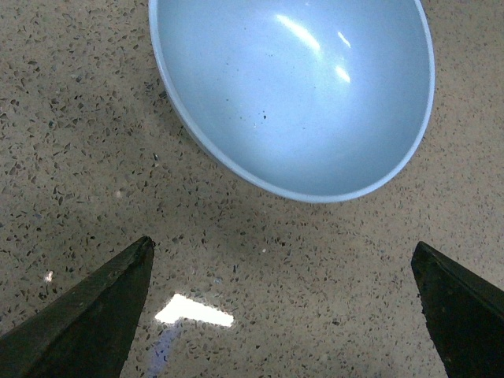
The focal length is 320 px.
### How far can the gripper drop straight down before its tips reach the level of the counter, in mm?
65 mm

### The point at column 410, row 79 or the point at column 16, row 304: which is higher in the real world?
the point at column 410, row 79

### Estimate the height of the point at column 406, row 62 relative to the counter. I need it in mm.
43 mm

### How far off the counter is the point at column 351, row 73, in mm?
16 mm

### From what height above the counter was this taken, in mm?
157 mm

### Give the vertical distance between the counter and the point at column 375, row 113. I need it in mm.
28 mm

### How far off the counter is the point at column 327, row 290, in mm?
0 mm

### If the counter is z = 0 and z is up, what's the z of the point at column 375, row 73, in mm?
27 mm

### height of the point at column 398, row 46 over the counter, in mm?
41 mm

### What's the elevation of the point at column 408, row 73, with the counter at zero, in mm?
43 mm

